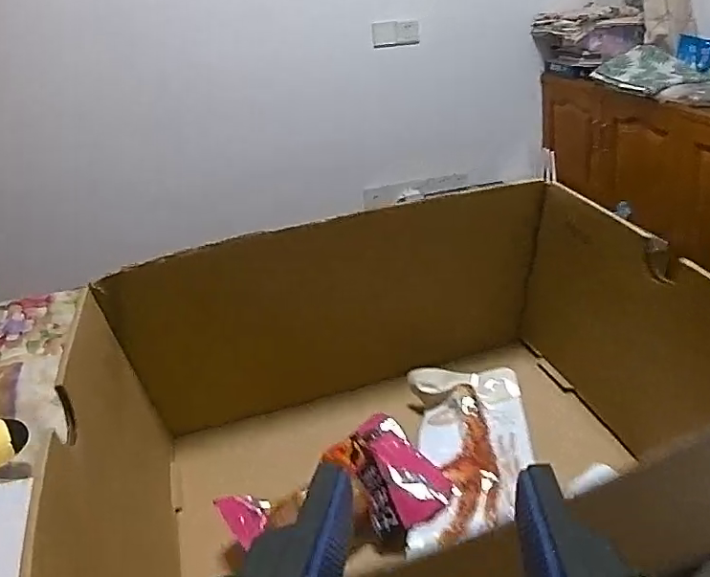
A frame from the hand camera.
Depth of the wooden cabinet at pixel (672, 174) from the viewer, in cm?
159.6

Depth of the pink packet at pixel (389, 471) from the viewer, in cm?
29.8

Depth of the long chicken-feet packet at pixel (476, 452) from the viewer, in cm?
31.2

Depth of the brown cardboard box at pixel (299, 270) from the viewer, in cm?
36.2

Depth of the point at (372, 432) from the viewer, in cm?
32.0

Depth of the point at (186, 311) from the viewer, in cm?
35.2

